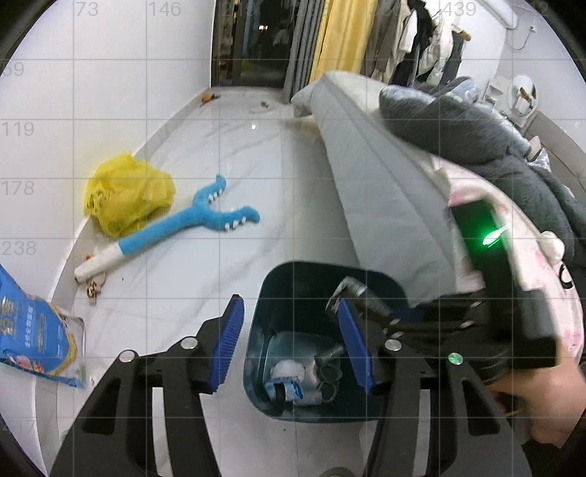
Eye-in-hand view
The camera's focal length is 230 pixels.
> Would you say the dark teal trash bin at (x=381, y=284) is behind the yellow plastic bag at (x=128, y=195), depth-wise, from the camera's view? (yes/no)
No.
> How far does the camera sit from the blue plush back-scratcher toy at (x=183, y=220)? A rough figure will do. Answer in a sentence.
It's 657 millimeters away.
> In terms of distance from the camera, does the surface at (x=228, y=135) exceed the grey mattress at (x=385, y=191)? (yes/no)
Yes.
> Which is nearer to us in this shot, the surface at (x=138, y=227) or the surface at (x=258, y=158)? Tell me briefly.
Looks like the surface at (x=138, y=227).
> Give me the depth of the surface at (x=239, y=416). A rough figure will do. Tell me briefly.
379 millimeters from the camera.
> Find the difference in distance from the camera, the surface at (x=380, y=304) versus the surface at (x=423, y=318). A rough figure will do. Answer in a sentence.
It's 40 millimeters deeper.
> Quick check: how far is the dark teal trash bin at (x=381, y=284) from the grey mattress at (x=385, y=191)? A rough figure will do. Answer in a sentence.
I get 171 millimeters.
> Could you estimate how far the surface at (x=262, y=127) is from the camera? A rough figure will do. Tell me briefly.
1251 millimeters.
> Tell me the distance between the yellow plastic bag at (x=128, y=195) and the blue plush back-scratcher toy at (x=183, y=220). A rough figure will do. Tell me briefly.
Roughly 209 millimeters in a straight line.
